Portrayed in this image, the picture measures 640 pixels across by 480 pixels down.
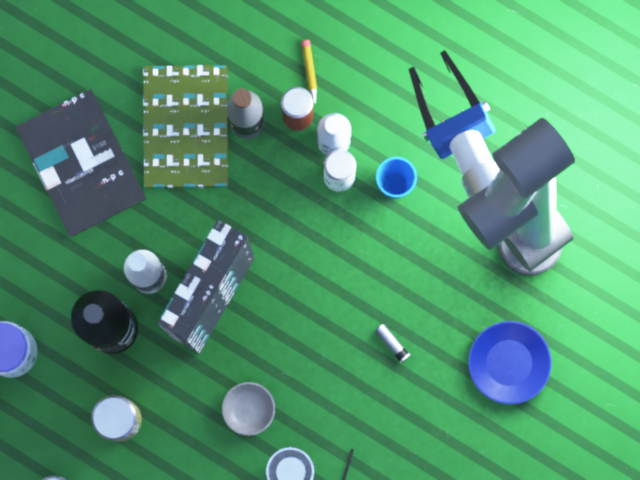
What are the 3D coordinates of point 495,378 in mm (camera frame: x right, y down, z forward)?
(300, 236, 3563)

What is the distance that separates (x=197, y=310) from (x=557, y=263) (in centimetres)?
69.0

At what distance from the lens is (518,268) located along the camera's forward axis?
11.660ft

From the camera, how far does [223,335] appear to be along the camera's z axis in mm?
3576

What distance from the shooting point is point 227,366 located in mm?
3570

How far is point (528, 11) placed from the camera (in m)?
3.642

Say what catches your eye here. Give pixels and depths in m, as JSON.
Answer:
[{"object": "bottle", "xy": [145, 271], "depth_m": 3.396}, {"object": "battery", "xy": [392, 343], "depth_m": 3.553}]

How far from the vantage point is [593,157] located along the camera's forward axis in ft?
11.849

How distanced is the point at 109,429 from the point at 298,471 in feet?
1.101

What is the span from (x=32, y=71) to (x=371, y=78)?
0.590m

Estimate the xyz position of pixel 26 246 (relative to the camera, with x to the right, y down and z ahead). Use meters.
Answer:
(-0.505, 0.011, 3.594)

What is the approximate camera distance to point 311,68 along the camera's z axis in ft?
11.863

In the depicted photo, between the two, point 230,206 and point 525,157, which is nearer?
point 525,157

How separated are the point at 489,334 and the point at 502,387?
0.305ft

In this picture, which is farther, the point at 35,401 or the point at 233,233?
the point at 35,401

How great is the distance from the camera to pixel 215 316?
3480 millimetres

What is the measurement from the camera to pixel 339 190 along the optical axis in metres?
3.587

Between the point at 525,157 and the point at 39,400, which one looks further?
the point at 39,400
